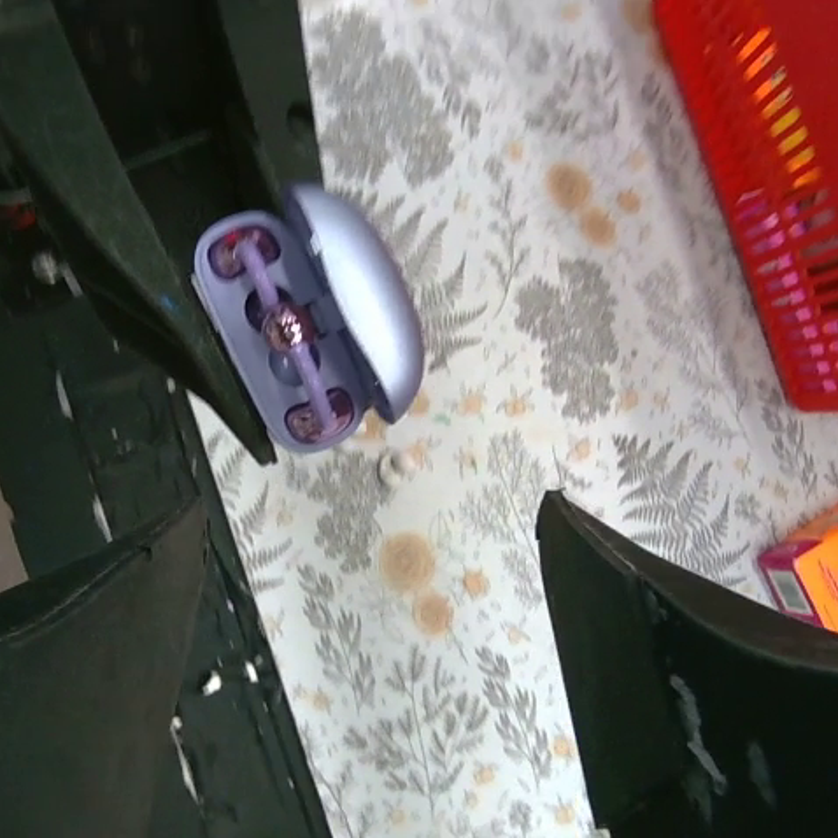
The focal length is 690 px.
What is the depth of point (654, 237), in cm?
56.7
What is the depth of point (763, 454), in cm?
56.4
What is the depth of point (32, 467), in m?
0.46
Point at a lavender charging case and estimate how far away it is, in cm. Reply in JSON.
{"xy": [330, 263], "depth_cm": 15.8}
